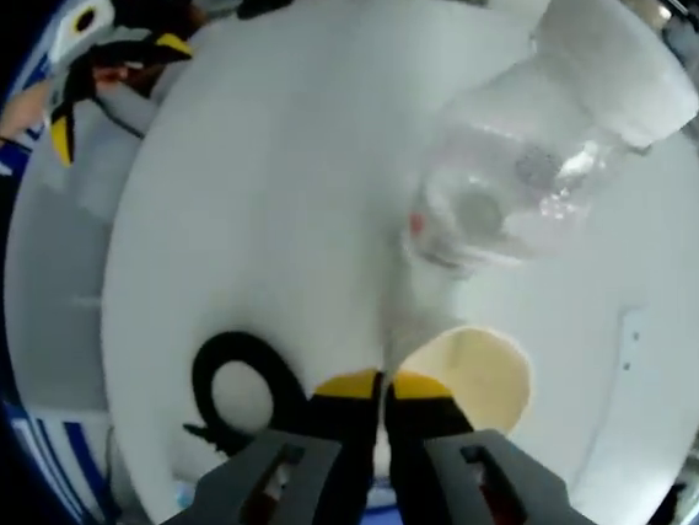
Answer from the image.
In camera coordinates, point <366, 33> has a depth of 221 millimetres.
The range from the camera to point <295, 196> is 194 millimetres.
Along the camera's viewing axis, point <225, 279> is 191 millimetres out.
The vector from point <295, 196> to point <182, 411> has a length of 225 millimetres.
Point <182, 411> lies at roughly 179 millimetres from the camera.
The z-distance from the camera to point <569, 276> is 161 millimetres.
